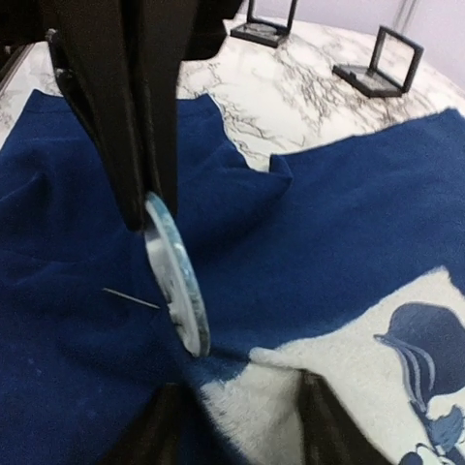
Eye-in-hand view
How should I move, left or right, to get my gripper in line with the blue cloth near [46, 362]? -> My answer: left.
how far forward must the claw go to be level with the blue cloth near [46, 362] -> The blue cloth near [46, 362]: 0.018 metres.
